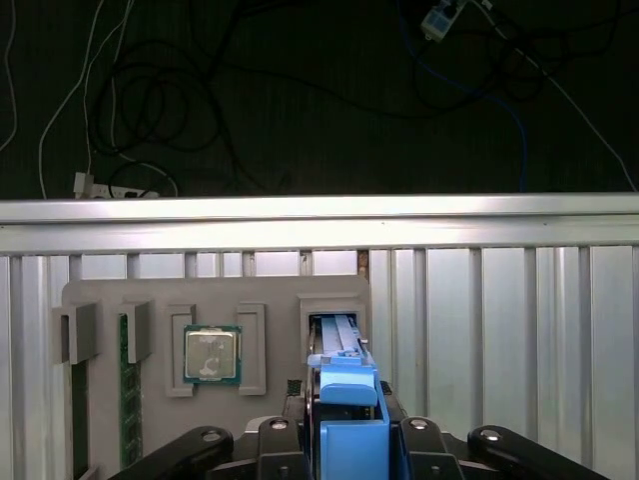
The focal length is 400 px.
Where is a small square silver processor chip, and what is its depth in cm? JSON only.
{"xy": [212, 347], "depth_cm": 25.2}
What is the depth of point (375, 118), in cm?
111.9
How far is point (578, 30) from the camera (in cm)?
113.1
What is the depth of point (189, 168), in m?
1.106
